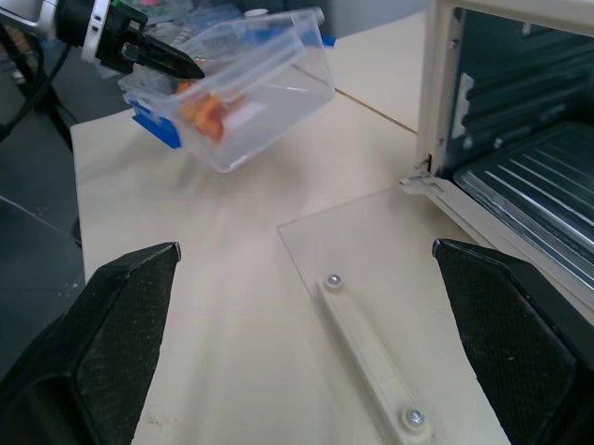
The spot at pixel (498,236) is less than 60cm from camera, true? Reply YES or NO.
YES
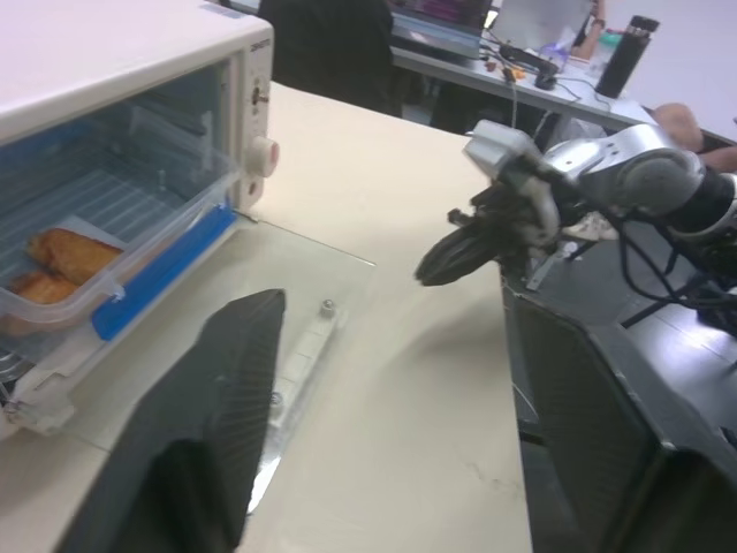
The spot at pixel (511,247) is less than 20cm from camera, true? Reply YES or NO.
NO
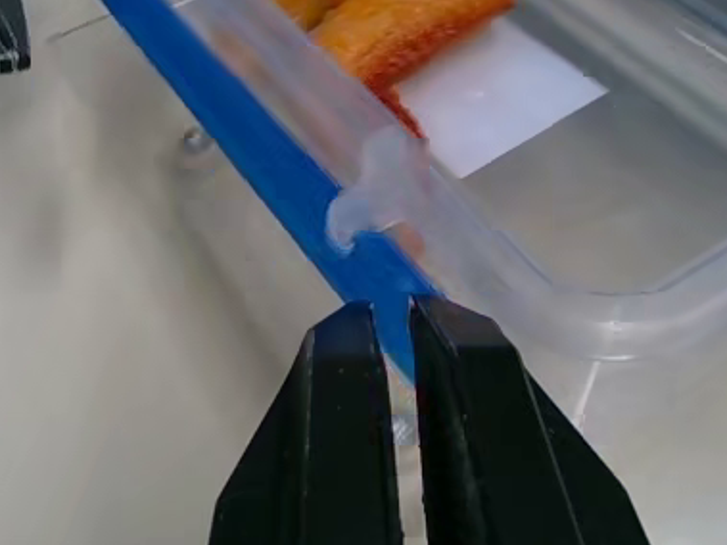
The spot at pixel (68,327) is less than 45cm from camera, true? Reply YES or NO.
YES
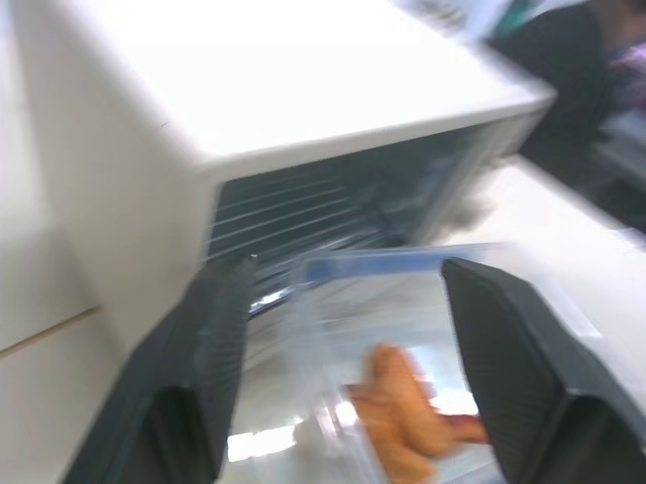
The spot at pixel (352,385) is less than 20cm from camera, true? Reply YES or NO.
NO
